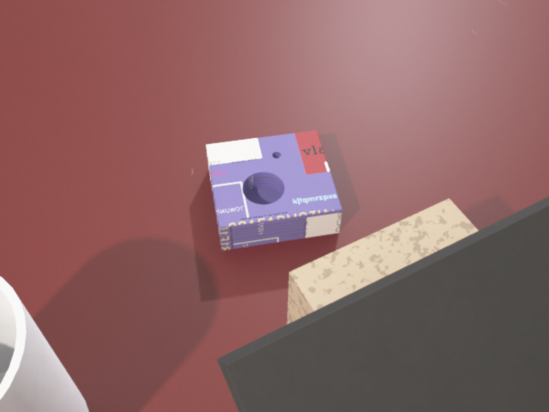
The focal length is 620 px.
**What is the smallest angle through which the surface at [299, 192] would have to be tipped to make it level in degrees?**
About 0 deg.

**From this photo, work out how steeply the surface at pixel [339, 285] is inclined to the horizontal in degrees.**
About 0 deg.

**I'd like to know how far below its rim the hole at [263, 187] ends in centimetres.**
About 1.3 cm.

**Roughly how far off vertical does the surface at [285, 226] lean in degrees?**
About 0 deg.

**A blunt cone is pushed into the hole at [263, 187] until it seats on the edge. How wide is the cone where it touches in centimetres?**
About 2.4 cm.

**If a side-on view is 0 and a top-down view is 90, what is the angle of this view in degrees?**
About 52 deg.

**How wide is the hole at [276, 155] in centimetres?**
About 0.5 cm.

